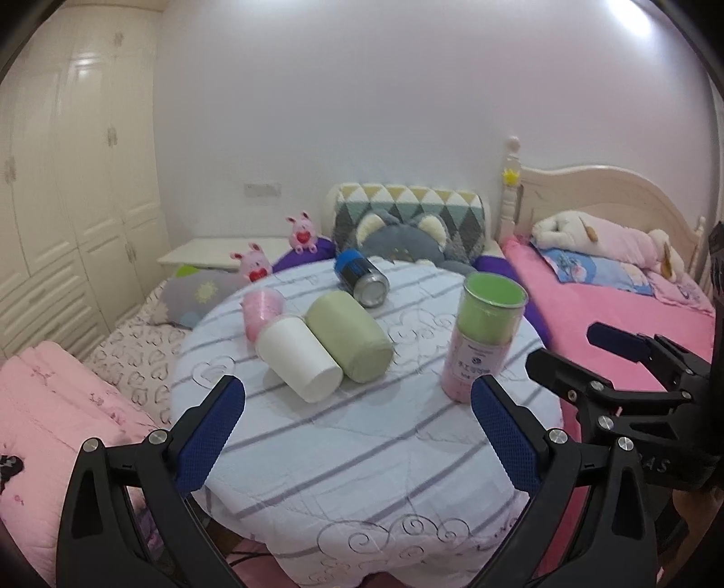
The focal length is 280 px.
Point 559,184 has a depth from the camera of 983 millimeters.
Along the camera's viewing axis, point 447,230 is 1063 millimeters out.
Point 343,525 lies at roughly 169 millimeters from the camera.
The distance separating point 422,370 and point 371,230 is roughly 842 millimeters.
